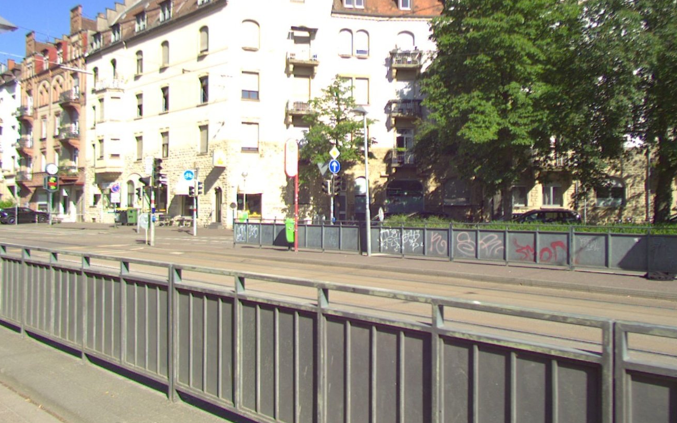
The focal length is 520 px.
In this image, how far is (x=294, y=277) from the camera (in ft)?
36.8

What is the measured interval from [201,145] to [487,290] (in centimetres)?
3047

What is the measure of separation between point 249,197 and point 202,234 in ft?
15.0

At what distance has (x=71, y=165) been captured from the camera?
50.3 m

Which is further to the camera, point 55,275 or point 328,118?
point 328,118

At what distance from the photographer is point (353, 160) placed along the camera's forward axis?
37073 mm

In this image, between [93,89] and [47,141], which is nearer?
[93,89]

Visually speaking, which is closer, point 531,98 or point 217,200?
point 531,98

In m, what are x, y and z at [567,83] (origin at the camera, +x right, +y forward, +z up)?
(10.40, 23.62, 5.64)

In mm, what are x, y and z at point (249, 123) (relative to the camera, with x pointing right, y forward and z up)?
(-6116, 35187, 5811)

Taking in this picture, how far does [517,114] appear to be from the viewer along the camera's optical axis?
20.7 m

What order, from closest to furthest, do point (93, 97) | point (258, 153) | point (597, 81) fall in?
point (597, 81) → point (258, 153) → point (93, 97)

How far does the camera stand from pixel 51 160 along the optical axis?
52941mm

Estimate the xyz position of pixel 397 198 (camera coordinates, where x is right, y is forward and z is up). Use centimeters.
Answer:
(504, 4459, 111)

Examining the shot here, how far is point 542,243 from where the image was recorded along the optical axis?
37.7ft

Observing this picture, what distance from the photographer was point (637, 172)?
3484 centimetres

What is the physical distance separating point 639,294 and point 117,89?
1713 inches

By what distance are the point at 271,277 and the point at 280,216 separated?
81.0 ft

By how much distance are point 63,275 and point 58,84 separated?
48.5 metres

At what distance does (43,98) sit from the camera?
5478 cm

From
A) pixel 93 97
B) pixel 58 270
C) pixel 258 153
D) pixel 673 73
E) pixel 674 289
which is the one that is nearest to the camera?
pixel 674 289

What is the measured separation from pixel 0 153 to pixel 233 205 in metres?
43.9

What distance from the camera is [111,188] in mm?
44358
